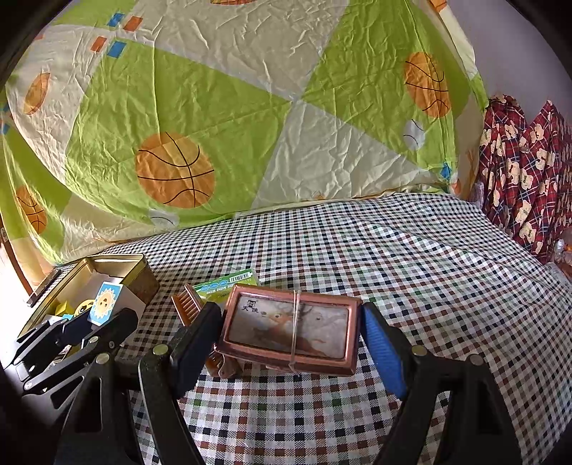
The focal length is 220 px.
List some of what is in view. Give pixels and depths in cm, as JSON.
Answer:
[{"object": "basketball-print quilt", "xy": [214, 125], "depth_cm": 31.5}, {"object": "copper-framed deer picture box", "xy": [289, 327], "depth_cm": 10.3}]

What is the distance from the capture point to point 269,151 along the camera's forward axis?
355mm

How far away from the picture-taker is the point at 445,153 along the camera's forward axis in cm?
36.9

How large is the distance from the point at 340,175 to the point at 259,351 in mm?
368

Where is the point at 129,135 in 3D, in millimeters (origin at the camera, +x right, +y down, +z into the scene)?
(-289, -202, 285)

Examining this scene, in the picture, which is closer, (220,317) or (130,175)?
(220,317)

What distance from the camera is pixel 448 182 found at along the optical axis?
0.40 metres

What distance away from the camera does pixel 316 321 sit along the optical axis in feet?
0.34

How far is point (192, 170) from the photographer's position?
0.35m

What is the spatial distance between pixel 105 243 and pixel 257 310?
52.5 cm

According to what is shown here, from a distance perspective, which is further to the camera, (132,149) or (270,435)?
(132,149)

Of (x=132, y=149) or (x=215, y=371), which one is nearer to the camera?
(x=215, y=371)

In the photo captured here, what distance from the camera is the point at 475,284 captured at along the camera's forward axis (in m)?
0.19

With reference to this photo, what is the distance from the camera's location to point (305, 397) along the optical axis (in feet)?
0.43

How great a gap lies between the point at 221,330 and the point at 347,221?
295mm

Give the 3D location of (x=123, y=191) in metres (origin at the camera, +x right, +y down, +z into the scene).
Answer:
(-0.327, -0.110, 0.337)

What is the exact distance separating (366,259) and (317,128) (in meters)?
0.24

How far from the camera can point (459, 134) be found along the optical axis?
0.36 m
